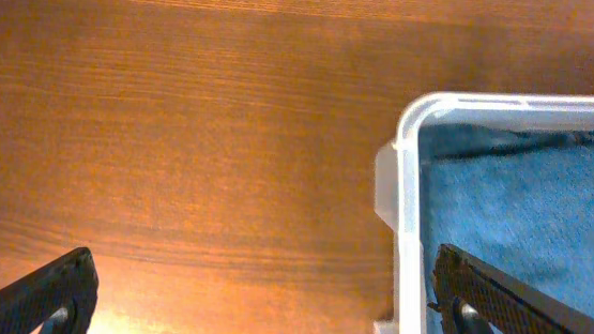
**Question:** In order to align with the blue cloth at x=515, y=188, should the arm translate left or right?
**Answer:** My answer: right.

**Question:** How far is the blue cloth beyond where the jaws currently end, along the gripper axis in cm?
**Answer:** Roughly 11.4 cm.

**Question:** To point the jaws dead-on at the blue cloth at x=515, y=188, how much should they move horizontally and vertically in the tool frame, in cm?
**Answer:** You'd move 15.9 cm right and 5.1 cm down.

